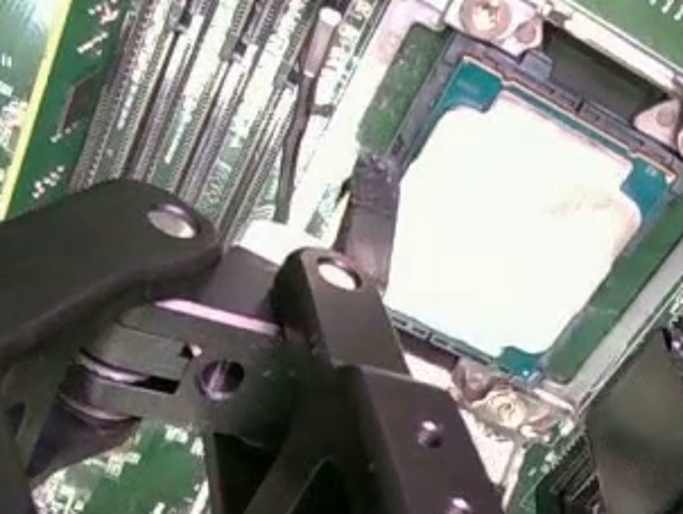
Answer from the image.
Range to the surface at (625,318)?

182 mm

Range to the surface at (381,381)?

88 mm

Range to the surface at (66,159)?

169 mm

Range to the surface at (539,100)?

161 mm

